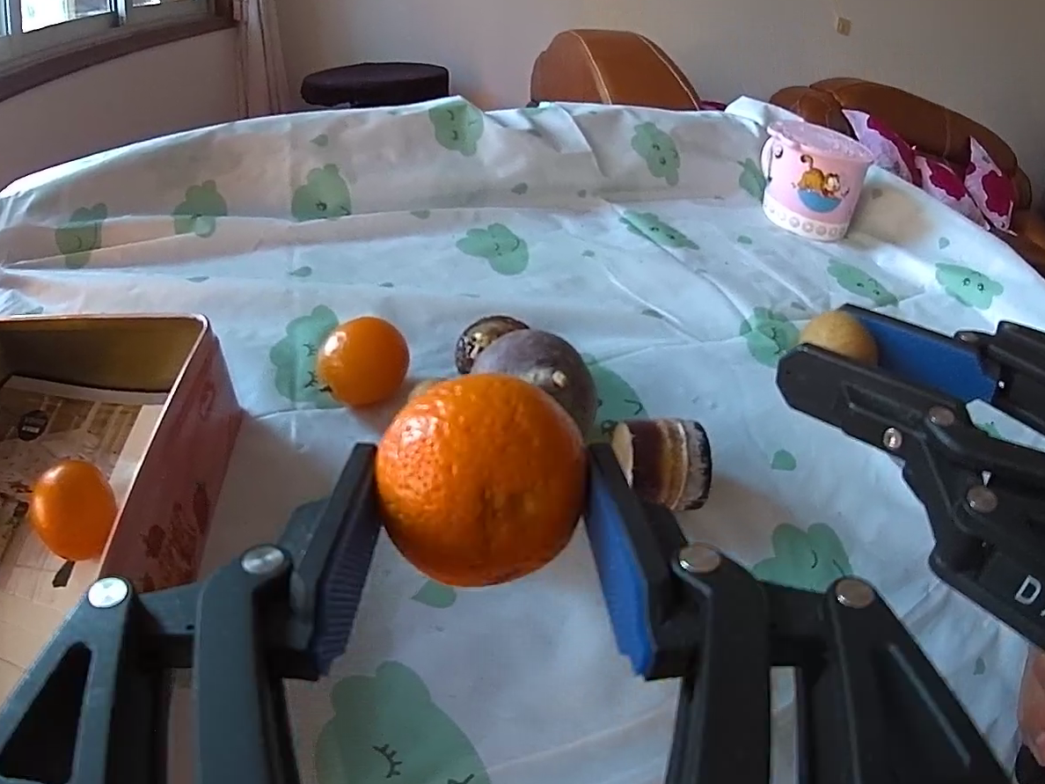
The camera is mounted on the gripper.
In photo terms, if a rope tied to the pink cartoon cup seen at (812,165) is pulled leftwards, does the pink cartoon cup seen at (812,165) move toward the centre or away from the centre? toward the centre
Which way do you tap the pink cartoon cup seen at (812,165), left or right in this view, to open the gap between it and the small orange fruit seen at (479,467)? right
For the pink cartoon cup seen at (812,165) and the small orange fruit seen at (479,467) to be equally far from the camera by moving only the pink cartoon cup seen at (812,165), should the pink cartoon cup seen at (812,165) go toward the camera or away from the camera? toward the camera
